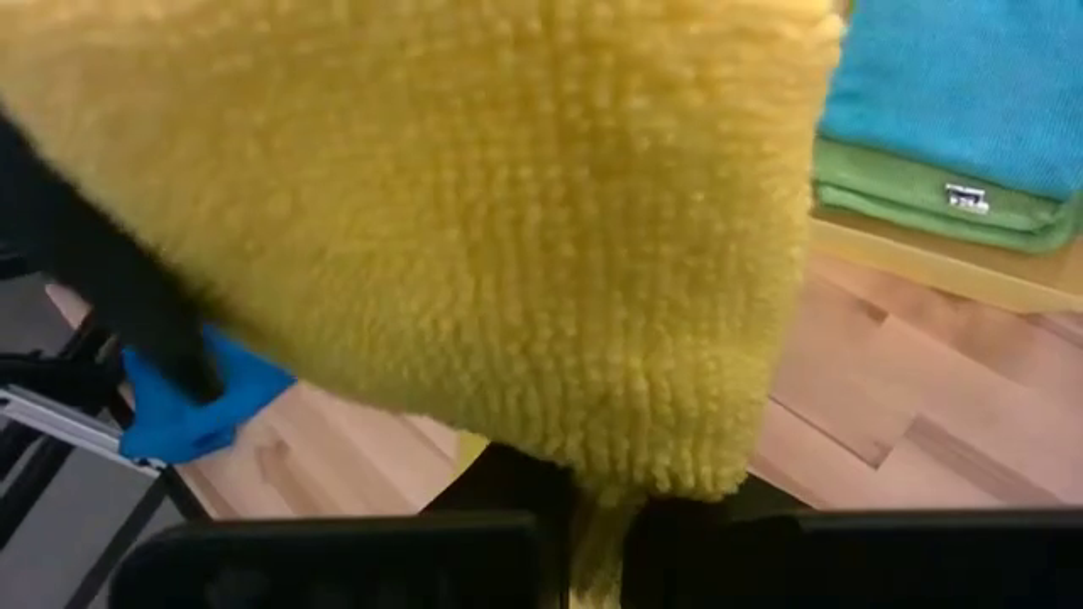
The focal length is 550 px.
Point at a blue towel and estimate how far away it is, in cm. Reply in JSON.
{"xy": [956, 87], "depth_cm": 33.9}
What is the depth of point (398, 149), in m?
0.07
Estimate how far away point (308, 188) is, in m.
0.07
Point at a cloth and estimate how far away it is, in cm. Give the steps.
Location: (877, 185)
Edges: (936, 232), (950, 172)
Size in pixels = √((950 − 936)² + (232 − 172)²) = 62 px
Real size ≈ 3.8 cm
Depth = focal length × real size / size in pixels = 550 × 3.8 / 62 = 33.7 cm
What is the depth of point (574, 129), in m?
0.06
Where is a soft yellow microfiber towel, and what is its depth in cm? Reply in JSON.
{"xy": [464, 193], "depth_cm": 6.6}
